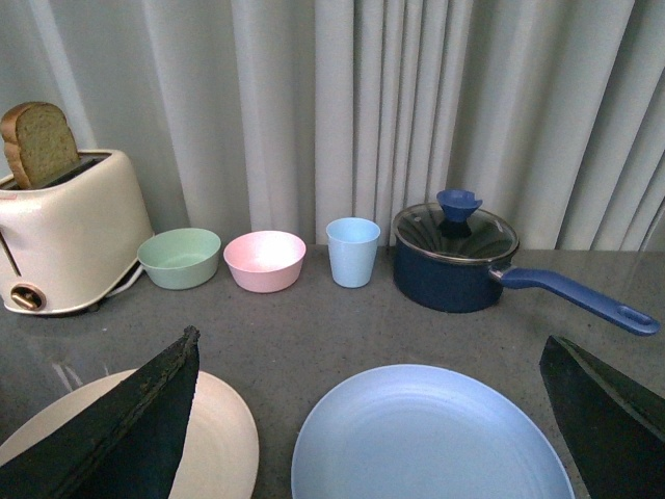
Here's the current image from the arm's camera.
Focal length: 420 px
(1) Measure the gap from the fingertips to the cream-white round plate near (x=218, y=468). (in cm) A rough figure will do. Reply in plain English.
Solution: Measured from the fingertips, the cream-white round plate near (x=218, y=468) is 32 cm away.
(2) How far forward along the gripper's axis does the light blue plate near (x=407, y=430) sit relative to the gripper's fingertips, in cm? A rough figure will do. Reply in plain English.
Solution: The light blue plate near (x=407, y=430) lies ahead of the gripper tips, along the gripper axis, by 18 cm.
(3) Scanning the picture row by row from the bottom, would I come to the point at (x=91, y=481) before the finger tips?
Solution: Yes.
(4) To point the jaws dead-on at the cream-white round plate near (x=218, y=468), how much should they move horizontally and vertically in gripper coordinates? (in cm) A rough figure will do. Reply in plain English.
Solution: To line the gripper up with the cream-white round plate near (x=218, y=468) in its own frame, it should move 11 cm to the left and 26 cm down.
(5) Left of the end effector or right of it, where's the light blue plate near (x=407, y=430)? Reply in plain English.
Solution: The light blue plate near (x=407, y=430) lies to the gripper's right.
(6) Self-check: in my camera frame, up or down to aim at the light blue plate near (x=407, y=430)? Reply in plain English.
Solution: Judging by the wrist camera, the tool tip reaches alignment with the light blue plate near (x=407, y=430) by moving down.
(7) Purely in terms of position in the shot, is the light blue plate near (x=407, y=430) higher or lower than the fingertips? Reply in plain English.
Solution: The light blue plate near (x=407, y=430) is lower in the shot.
